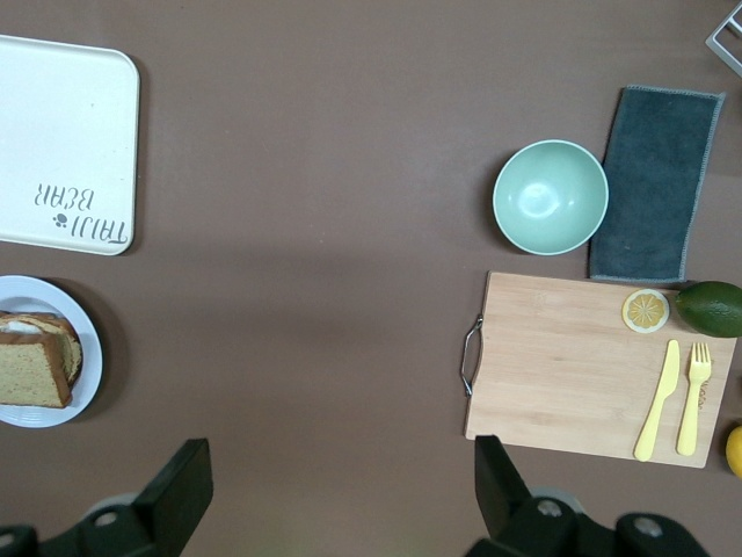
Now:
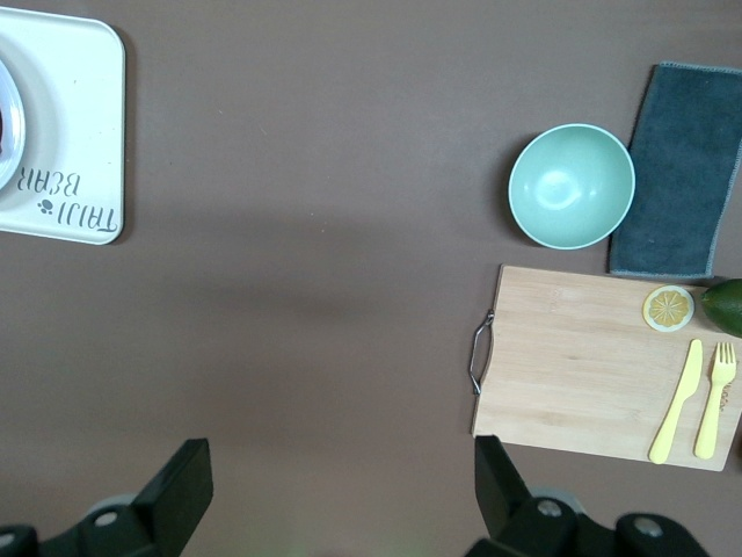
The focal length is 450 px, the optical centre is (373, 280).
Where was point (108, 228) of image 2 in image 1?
[119, 239]
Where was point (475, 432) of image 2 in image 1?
[469, 433]
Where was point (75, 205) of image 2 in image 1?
[88, 219]
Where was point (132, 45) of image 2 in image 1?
[146, 72]
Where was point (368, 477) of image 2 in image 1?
[365, 479]
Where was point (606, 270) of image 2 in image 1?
[587, 276]
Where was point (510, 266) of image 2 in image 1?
[497, 272]
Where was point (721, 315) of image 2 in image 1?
[694, 315]
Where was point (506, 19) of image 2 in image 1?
[487, 47]
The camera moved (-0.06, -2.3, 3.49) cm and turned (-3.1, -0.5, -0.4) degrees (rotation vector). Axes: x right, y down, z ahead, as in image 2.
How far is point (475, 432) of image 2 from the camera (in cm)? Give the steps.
Match in image 1: (469, 433)
Lens distortion: small
With the camera's turn undone = (469, 433) rotated by (3.1, 0.5, 0.4) degrees = (471, 407)
Parallax in y = 407 - 432 = -25 px
Pixels from centre = 407 - 280 = 127 px
Depth = (focal length · move down - pixels from centre · move ahead) / parallax = (450 · (-2.3) - 127 · 3.49) / (-25) = (-1035 - 443.23) / (-25) = -1478.23 / (-25) = 59.1 cm
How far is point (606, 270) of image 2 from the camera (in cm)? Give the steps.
Match in image 1: (587, 276)
Lens distortion: small
With the camera's turn undone = (587, 276) rotated by (3.1, 0.5, 0.4) degrees = (592, 253)
Parallax in y = 253 - 270 = -17 px
Pixels from centre = 253 - 280 = -27 px
Depth = (focal length · move down - pixels from centre · move ahead) / parallax = (450 · (-2.3) - (-27) · 3.49) / (-17) = (-1035 - (-94.23)) / (-17) = -940.77 / (-17) = 55.3 cm
